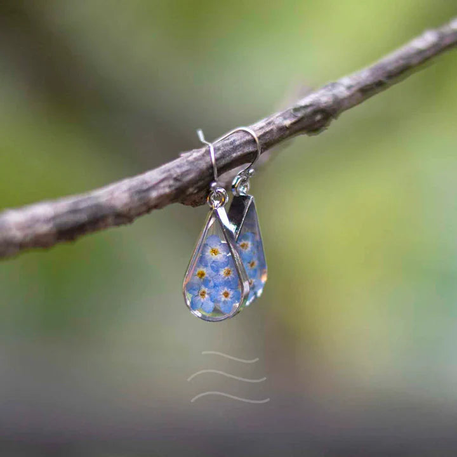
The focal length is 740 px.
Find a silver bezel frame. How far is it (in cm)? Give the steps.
Pixel: (235, 256)
Endpoints: (219, 208), (219, 321)
Size in the image = 321 - 208 = 113 px
Actual size ~ 2.3 cm
Distance = focal length * actual size / size in the image = 740 * 2.3 / 113 = 15.1 cm
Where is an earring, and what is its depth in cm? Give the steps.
Pixel: (215, 261)
Endpoints: (200, 130), (215, 320)
Size in the image = sqrt((215 - 200)**2 + (320 - 130)**2) = 191 px
Actual size ~ 3.9 cm
Distance = focal length * actual size / size in the image = 740 * 3.9 / 191 = 15.1 cm
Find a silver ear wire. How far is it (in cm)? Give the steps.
Pixel: (215, 189)
Endpoints: (200, 129), (219, 207)
Size in the image = sqrt((219 - 200)**2 + (207 - 129)**2) = 80 px
Actual size ~ 1.6 cm
Distance = focal length * actual size / size in the image = 740 * 1.6 / 80 = 14.8 cm
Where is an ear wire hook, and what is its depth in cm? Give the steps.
Pixel: (249, 169)
Endpoints: (242, 194), (245, 127)
Size in the image = sqrt((245 - 242)**2 + (194 - 127)**2) = 67 px
Actual size ~ 1.4 cm
Distance = focal length * actual size / size in the image = 740 * 1.4 / 67 = 15.5 cm
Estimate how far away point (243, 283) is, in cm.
15.1
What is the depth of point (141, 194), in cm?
12.7
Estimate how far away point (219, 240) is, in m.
0.152
